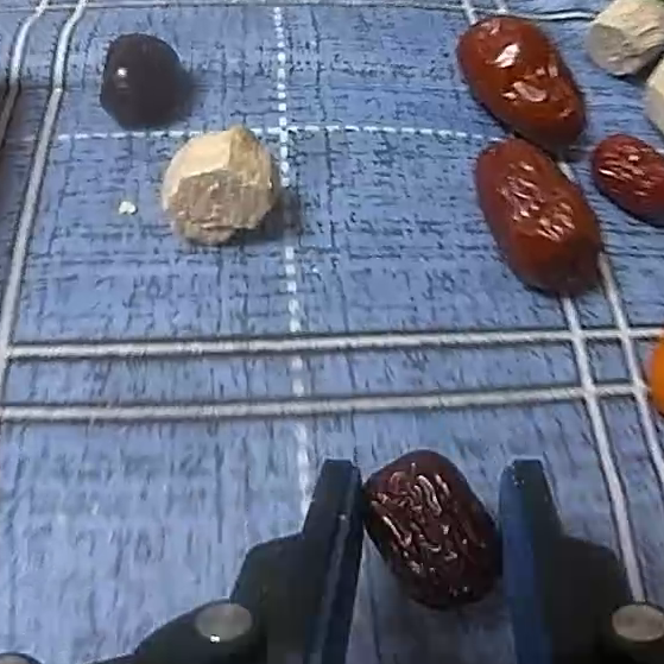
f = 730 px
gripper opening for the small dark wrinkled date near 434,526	1.8 centimeters.
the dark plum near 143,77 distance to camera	18.1 centimeters.
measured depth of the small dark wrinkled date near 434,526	11.1 centimeters.
